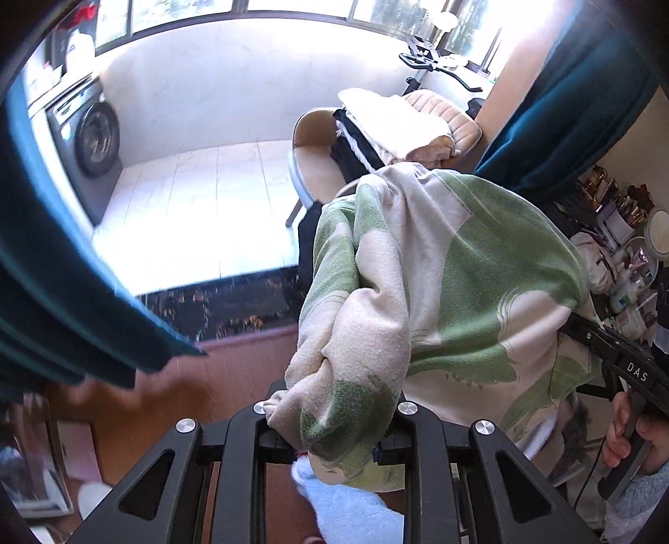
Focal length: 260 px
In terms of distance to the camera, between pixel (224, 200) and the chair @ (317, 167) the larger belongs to pixel (224, 200).
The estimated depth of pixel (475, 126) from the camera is 518 millimeters.
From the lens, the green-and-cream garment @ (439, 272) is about 151 millimeters away.
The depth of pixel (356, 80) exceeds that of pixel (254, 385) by 505 millimeters.
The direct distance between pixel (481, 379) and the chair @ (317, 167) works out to 811 millimeters.
